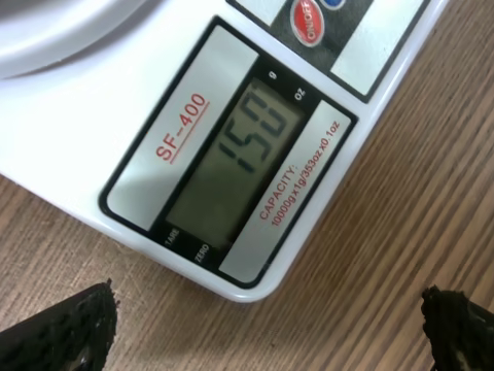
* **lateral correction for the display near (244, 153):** left
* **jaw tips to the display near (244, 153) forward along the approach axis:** 3 cm
